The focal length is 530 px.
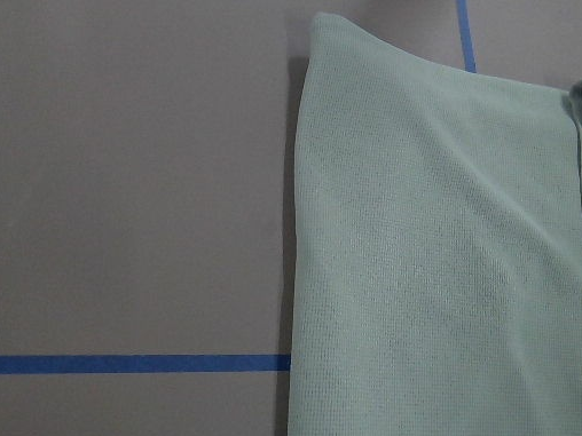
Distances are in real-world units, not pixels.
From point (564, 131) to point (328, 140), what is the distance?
21.4 cm

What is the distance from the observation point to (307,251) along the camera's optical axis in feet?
1.154

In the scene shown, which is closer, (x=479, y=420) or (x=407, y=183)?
(x=479, y=420)

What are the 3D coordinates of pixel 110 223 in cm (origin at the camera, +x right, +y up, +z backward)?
(-11.1, -0.4, -32.7)

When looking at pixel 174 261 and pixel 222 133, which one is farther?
pixel 222 133

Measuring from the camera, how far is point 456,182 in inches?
15.86

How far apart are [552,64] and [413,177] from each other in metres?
0.196

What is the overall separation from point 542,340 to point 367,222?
0.497 feet

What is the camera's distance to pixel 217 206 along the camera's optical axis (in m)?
0.348

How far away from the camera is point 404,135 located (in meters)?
0.403

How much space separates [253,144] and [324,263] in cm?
9.6

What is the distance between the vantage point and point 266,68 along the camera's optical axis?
392mm

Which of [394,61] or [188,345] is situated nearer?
[188,345]

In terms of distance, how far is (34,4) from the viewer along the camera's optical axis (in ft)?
1.177

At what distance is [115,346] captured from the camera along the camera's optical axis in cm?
30.6

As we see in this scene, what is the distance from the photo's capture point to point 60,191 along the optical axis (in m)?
0.324

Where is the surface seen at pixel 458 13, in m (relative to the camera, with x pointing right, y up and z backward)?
(0.145, 0.177, -0.463)

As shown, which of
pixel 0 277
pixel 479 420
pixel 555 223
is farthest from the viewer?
pixel 555 223

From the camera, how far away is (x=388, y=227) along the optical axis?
37.4 centimetres

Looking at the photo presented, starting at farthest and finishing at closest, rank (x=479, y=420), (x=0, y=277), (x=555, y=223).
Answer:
(x=555, y=223), (x=479, y=420), (x=0, y=277)

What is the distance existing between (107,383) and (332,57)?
272 mm

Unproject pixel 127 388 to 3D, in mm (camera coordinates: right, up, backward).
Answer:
(-92, -97, -300)

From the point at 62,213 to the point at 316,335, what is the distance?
0.173 metres
